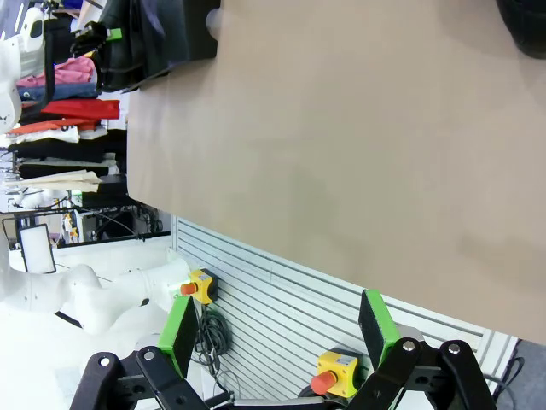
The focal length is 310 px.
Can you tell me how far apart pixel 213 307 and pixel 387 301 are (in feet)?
1.910

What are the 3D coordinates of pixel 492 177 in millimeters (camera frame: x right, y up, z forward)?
(222, 33, 259)

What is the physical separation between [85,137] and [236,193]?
169.4cm

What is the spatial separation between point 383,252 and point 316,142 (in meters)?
0.174

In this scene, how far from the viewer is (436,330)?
437 mm

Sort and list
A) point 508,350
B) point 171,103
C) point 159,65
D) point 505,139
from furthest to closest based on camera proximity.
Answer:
point 171,103
point 159,65
point 508,350
point 505,139

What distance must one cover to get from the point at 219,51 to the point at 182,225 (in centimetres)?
62.2

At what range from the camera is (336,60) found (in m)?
0.377

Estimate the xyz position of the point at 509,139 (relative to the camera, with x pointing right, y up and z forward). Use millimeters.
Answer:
(235, 70, 241)

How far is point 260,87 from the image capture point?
485 millimetres

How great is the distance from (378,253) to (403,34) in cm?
27.0

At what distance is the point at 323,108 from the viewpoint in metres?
0.402

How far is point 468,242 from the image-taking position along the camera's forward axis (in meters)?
0.284

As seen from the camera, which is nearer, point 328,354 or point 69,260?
point 328,354

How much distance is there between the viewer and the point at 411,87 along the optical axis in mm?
311

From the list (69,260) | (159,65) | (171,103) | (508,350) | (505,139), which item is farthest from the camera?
(69,260)

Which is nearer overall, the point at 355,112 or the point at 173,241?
the point at 355,112

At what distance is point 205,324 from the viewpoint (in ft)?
2.991

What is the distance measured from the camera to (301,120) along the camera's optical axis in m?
0.432

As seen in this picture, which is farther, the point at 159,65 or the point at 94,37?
the point at 159,65

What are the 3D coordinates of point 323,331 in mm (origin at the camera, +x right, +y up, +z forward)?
(105, -258, 613)

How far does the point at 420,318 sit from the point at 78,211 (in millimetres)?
3107

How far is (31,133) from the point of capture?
1.456 m
